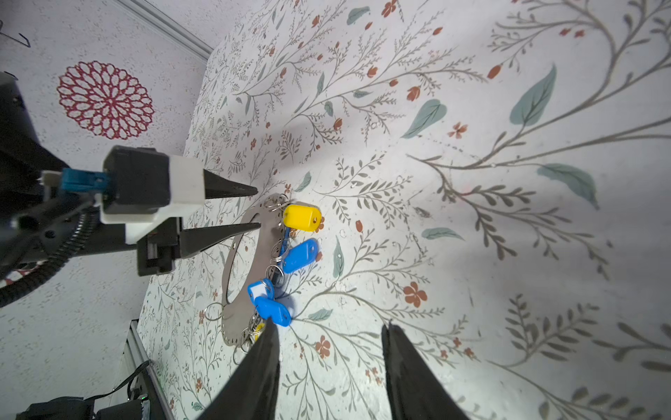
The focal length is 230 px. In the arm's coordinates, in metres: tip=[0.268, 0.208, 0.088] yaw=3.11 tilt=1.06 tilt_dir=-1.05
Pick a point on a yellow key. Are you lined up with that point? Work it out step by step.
Yellow key: pixel (301, 217)
Spot straight below the gripper: (413, 325)
Gap right in the picture ≈ -0.095 m
Gap up in the picture ≈ 0.083 m
Picture right, in the arm's axes = (cos(yaw), sin(yaw)) = (cos(3.11), sin(3.11)) = (-1.000, 0.032)
Picture up, in the arm's axes = (-sin(yaw), cos(yaw)) = (-0.032, -1.000)
Move = gap right · picture right + gap up · picture up = -0.095 · (-1.000, 0.032) + 0.083 · (-0.032, -1.000) = (0.092, -0.086) m
New position = tip + move = (0.268, 0.208) + (0.092, -0.086) = (0.360, 0.122) m
Length of the move = √(0.092² + (-0.086)²) = 0.126 m
Lined up (within 0.02 m)? 0.126 ≥ 0.02, so no
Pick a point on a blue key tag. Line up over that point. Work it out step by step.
Blue key tag: pixel (301, 256)
Spot straight below the gripper: (413, 325)
Gap right in the picture ≈ -0.097 m
Gap up in the picture ≈ 0.050 m
Picture right, in the arm's axes = (cos(yaw), sin(yaw)) = (cos(3.11), sin(3.11)) = (-1.000, 0.032)
Picture up, in the arm's axes = (-sin(yaw), cos(yaw)) = (-0.032, -1.000)
Move = gap right · picture right + gap up · picture up = -0.097 · (-1.000, 0.032) + 0.050 · (-0.032, -1.000) = (0.095, -0.053) m
New position = tip + move = (0.268, 0.208) + (0.095, -0.053) = (0.363, 0.155) m
Length of the move = √(0.095² + (-0.053)²) = 0.109 m
Lined up before moving (within 0.02 m)? 0.109 ≥ 0.02, so no
